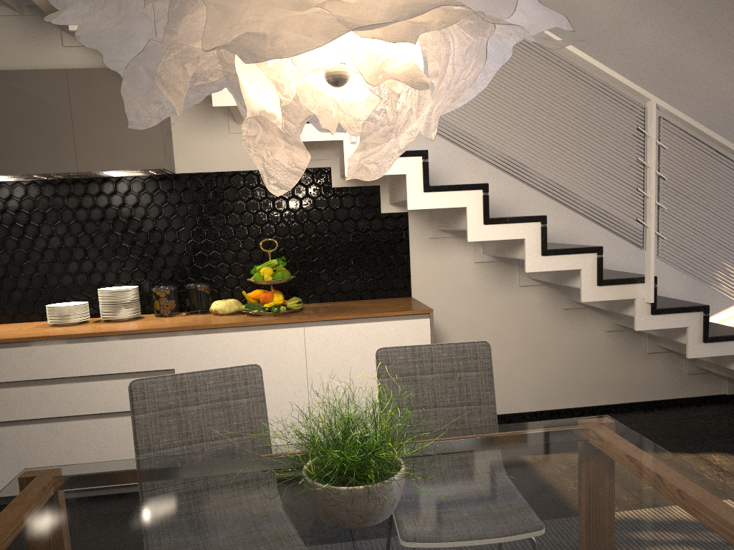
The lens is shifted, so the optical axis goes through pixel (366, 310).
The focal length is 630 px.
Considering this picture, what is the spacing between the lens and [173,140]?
12.3 ft

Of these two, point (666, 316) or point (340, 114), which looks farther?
point (666, 316)

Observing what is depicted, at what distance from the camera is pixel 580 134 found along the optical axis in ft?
10.1

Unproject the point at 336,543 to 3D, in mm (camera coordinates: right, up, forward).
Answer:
(-64, -489, 1325)

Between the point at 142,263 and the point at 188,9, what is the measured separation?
2.84 m

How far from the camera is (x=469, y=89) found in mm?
1599

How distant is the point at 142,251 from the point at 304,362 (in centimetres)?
125

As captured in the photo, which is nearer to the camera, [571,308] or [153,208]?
[153,208]

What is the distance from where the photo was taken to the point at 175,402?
6.74 ft

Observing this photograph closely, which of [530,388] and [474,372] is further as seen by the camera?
[530,388]

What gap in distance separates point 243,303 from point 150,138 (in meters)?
1.09

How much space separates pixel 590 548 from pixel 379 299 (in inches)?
110

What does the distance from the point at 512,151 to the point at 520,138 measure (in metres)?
0.07

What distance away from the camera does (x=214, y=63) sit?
1.41 m

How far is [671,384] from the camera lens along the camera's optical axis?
435 cm

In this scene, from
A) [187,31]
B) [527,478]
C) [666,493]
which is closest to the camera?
[187,31]

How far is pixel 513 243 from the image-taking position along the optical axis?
347cm

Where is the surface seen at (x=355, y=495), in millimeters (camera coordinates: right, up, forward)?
(-23, -392, 1341)

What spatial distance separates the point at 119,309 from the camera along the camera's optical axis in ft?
11.6

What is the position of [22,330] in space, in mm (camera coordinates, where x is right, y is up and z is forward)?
(-1867, -112, 3440)

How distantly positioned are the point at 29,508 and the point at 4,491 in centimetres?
17

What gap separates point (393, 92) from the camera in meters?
1.28

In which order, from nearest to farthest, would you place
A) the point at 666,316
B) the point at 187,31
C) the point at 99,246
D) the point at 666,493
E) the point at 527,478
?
the point at 187,31 → the point at 666,493 → the point at 527,478 → the point at 666,316 → the point at 99,246
